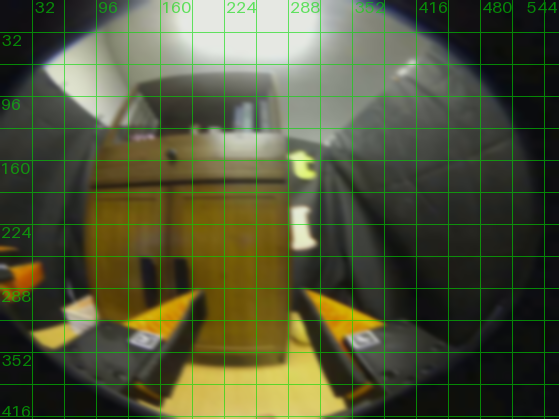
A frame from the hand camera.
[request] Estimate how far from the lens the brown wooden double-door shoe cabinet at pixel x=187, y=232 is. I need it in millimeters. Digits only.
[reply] 355
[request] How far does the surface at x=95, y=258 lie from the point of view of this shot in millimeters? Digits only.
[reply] 279
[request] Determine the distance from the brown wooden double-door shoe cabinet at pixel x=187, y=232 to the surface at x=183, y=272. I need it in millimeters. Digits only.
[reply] 95
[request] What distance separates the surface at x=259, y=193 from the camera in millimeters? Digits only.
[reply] 402
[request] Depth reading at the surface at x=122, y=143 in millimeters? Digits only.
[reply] 355
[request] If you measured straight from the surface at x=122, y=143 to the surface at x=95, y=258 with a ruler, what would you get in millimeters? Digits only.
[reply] 364
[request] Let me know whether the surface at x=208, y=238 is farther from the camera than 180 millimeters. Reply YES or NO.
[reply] YES.
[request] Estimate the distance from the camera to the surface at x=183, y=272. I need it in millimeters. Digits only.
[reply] 324
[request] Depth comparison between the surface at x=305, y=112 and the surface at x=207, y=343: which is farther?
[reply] surface at x=305, y=112
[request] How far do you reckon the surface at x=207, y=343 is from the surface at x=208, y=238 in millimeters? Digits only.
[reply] 311
